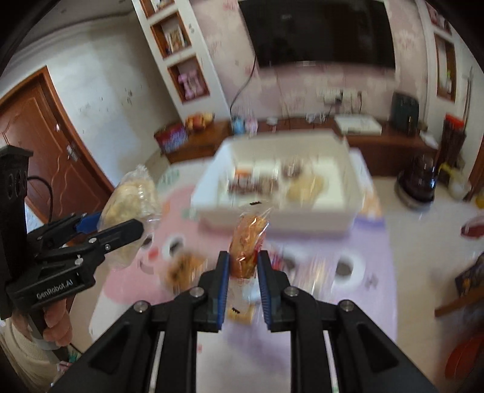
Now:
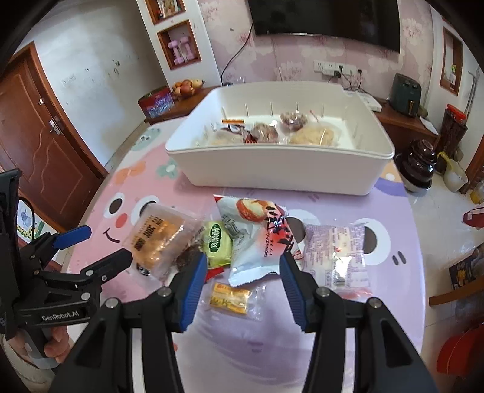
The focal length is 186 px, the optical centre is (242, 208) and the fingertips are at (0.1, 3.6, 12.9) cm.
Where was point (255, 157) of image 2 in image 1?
[260, 213]
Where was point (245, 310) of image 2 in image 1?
[251, 323]
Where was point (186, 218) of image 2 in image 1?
[208, 257]
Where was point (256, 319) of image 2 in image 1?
[259, 330]
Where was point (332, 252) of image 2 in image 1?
[310, 283]
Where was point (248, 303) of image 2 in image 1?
[254, 318]
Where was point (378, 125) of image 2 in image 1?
[358, 177]
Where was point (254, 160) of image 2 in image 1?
[260, 215]
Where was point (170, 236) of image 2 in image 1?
[197, 271]
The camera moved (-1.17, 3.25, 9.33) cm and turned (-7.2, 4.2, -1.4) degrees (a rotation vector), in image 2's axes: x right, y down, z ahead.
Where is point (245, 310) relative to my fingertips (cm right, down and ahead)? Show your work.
Match in image 1: (251, 323)
Lens distortion: too large to triangulate
Estimated depth ≈ 17.1 cm
Right of the camera ≈ 0.3 cm
Down from the camera ≈ 10.6 cm
Offset = (right, down, depth) − fingertips = (0.3, 10.6, 17.1) − (0.1, 3.6, 12.9) = (0.2, 7.0, 4.2) cm
Would the fingertips close on that exact spot? no
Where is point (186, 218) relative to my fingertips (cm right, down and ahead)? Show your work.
Match in image 1: (208, 257)
Lens distortion: too large to triangulate
Estimated depth ≈ 22.5 cm
Right of the camera ≈ -7.1 cm
Down from the camera ≈ 1.3 cm
Offset = (right, down, depth) − fingertips = (-7.1, 1.3, 22.5) − (0.1, 3.6, 12.9) = (-7.2, -2.3, 9.6) cm
Would the fingertips close on that exact spot? no
